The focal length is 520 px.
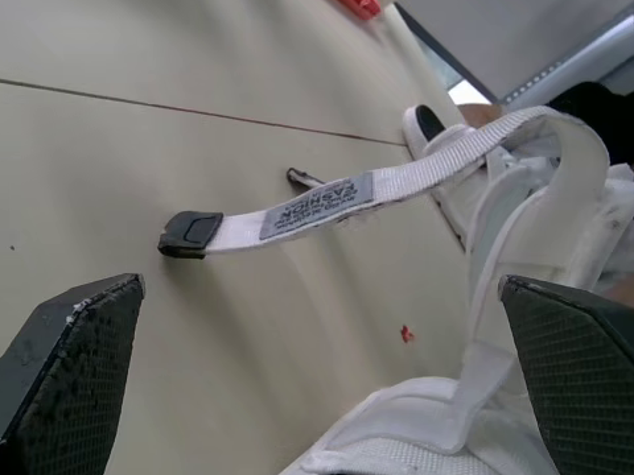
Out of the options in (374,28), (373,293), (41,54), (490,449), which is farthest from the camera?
(374,28)

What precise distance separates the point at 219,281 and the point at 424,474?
99 mm

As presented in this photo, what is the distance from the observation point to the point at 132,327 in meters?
0.094

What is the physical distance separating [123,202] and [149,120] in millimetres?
50

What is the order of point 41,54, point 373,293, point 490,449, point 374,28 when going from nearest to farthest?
point 490,449 < point 41,54 < point 373,293 < point 374,28

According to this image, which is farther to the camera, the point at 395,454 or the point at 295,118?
the point at 295,118

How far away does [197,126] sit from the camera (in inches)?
9.19

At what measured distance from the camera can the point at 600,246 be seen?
14.6cm

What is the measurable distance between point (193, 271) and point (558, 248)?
116mm

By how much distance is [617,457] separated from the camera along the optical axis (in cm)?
7.0

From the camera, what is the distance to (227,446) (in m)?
0.153

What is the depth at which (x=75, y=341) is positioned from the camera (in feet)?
0.218

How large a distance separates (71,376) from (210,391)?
100 mm

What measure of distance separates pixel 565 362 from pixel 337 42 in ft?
1.459

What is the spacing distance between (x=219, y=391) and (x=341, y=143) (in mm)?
233

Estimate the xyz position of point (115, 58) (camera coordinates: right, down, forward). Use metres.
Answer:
(-0.084, -0.075, 0.211)

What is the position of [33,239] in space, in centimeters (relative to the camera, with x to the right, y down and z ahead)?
(-8.0, 0.0, 14.0)

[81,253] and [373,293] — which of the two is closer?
[81,253]

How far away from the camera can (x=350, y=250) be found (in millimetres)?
288

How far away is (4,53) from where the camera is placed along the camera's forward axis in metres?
0.166

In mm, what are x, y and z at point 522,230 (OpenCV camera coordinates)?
(56, -2, 147)

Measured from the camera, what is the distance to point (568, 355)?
0.270 feet

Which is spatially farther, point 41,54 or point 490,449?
point 41,54
